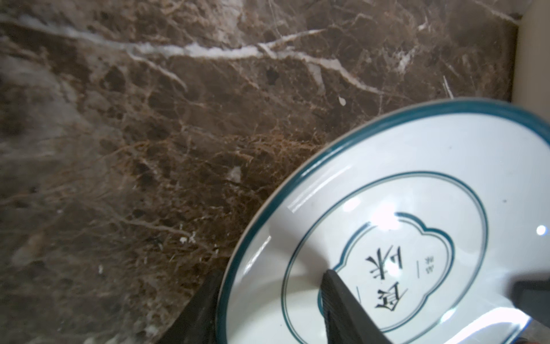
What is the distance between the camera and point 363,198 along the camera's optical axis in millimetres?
82

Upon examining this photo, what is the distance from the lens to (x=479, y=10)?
0.608ft

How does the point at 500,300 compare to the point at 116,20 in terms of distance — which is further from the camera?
the point at 500,300

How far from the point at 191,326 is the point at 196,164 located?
0.200 feet

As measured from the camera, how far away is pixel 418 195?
8.8 cm

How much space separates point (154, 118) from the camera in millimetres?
89

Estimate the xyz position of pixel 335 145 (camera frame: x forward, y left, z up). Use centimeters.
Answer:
(7.1, -2.3, 0.9)

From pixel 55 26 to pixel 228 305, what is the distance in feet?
0.409

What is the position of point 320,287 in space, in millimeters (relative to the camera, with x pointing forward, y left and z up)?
(93, -23, -52)

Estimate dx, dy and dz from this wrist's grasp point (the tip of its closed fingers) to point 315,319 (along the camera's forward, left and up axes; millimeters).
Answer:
(4, -23, -19)

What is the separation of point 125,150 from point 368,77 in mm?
151

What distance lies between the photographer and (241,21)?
0.338 feet

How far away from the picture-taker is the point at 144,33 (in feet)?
0.286

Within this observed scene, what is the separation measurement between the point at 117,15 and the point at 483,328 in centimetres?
26.8

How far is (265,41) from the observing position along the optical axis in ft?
0.354

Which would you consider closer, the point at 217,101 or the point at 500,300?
the point at 217,101

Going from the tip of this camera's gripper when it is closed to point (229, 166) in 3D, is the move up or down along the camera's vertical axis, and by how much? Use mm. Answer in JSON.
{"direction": "up", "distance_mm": 53}

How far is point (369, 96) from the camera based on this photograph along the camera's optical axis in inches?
5.33

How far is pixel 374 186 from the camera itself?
0.081 m

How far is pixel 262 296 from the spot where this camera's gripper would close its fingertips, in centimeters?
1.4

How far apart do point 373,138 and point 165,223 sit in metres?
0.096

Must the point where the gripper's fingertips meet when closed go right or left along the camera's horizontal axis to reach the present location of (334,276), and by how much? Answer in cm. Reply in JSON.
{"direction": "right", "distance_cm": 2.9}

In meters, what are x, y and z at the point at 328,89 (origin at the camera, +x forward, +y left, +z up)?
(0.123, -0.036, 0.049)

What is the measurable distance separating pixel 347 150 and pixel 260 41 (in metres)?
0.078
